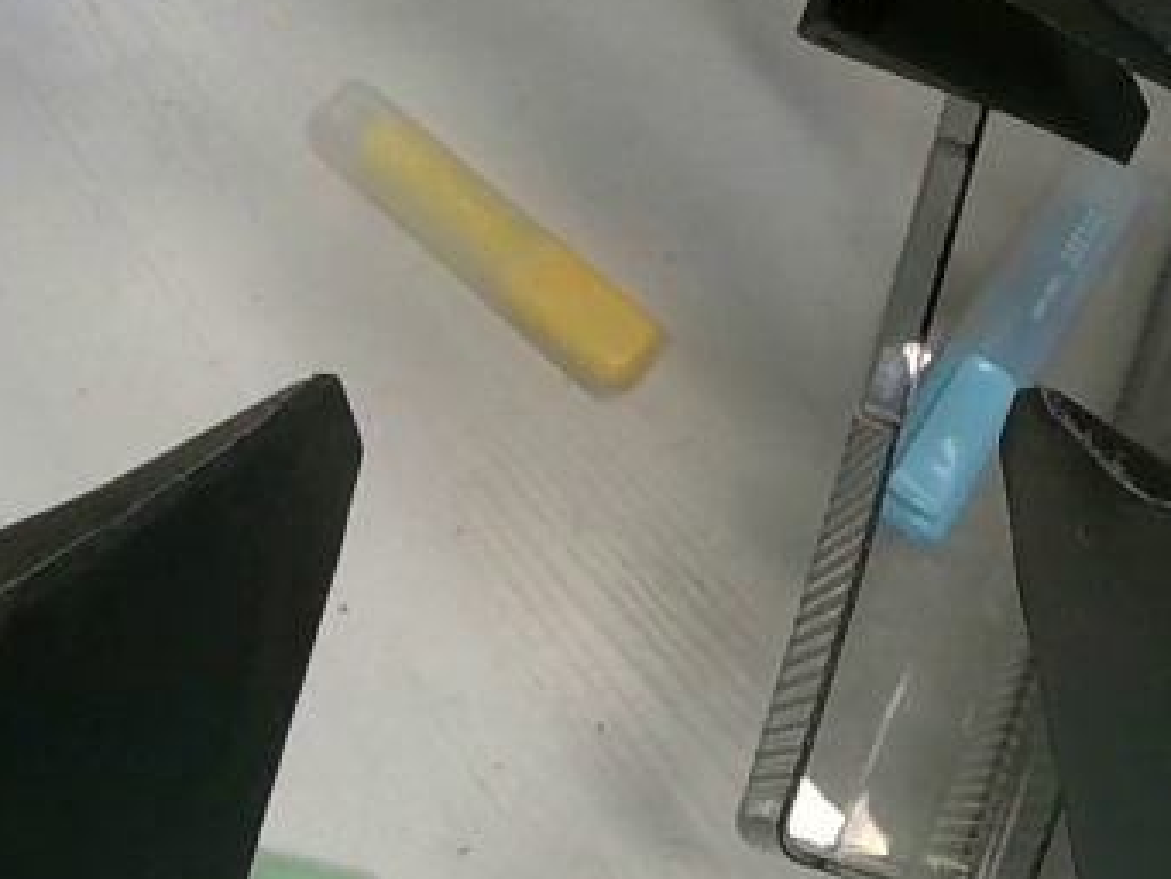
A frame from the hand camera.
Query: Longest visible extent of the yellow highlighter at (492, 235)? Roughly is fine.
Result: About 0.12 m.
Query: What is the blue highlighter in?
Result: A clear plastic tray
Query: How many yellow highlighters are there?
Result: One
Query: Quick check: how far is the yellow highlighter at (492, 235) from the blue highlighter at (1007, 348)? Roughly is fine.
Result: About 0.14 m.
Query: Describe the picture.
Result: A yellow highlighter lies on a pale surface beside a transparent tray holding a blue highlighter, with dark gripper fingers at the edges and a bit of something green at the bottom.
